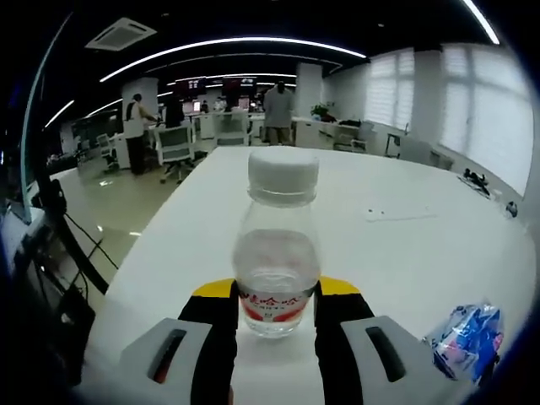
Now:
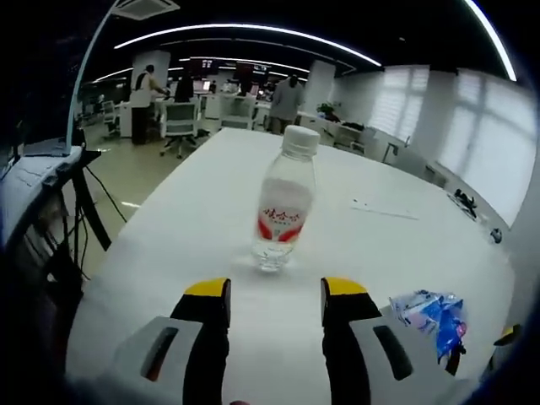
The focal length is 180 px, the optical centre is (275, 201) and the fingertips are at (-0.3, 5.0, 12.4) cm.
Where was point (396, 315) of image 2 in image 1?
[432, 353]
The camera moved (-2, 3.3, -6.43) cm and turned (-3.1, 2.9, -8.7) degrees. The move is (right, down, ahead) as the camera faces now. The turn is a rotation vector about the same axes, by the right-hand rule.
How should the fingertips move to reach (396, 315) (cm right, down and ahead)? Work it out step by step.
Same point in image 1: (432, 353)
Lens distortion: too large to triangulate
Depth ≈ 16.1 cm
Right of the camera ≈ 15.8 cm
Down from the camera ≈ 14.9 cm
From the fingertips = (right, down, depth) − fingertips = (15.8, 14.9, 16.1) − (-0.3, 5.0, 12.4) = (16.1, 9.9, 3.7) cm
Would the fingertips close on that exact spot? no
